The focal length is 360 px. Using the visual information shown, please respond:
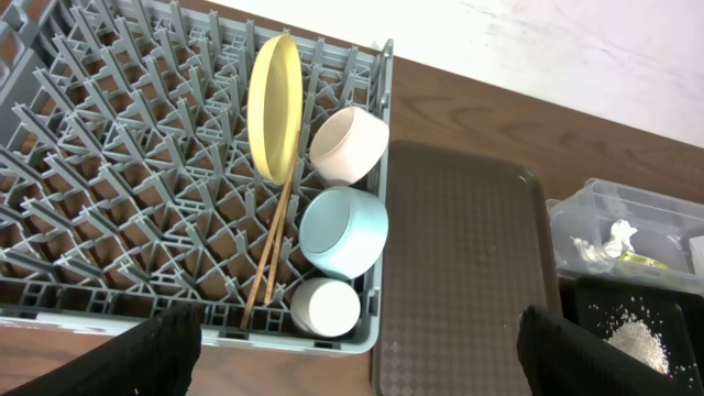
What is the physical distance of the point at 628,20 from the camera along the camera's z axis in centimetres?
56.5

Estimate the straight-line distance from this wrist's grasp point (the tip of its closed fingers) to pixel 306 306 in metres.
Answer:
0.309

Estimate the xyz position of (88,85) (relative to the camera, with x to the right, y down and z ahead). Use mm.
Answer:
(-336, -142, 445)

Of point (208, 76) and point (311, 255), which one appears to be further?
point (208, 76)

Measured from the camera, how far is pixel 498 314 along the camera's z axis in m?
0.532

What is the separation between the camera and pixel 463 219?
1.910 ft

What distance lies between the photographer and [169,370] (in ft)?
0.271

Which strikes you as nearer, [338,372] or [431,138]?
[338,372]

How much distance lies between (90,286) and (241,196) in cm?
20.3

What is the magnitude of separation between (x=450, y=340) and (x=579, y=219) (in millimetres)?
335

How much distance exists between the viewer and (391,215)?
0.554 m

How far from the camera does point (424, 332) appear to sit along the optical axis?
0.495 m

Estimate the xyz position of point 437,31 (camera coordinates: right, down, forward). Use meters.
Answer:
(0.145, -0.295, 0.629)

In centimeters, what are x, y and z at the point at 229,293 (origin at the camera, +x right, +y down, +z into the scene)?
(-15.8, 11.9, 44.6)

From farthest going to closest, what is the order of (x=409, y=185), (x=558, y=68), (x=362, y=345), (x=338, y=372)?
(x=558, y=68) > (x=409, y=185) > (x=338, y=372) > (x=362, y=345)

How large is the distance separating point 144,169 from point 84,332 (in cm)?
21.0

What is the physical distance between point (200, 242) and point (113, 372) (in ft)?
1.391

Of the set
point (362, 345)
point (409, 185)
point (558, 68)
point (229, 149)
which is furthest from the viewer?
point (558, 68)

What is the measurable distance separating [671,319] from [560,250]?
223 mm

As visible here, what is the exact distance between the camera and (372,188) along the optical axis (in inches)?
18.85

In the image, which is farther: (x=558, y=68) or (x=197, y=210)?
(x=558, y=68)

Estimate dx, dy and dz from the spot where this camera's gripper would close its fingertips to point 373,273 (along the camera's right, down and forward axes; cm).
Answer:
(2.2, 5.3, 32.0)

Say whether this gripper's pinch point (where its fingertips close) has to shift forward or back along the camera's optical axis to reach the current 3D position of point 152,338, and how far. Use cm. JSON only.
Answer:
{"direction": "back", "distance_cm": 2.1}

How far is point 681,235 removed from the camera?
0.659 meters

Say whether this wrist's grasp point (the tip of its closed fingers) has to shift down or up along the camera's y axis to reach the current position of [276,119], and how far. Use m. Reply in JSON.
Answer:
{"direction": "up", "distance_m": 0.135}

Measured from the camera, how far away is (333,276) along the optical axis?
1.408 feet
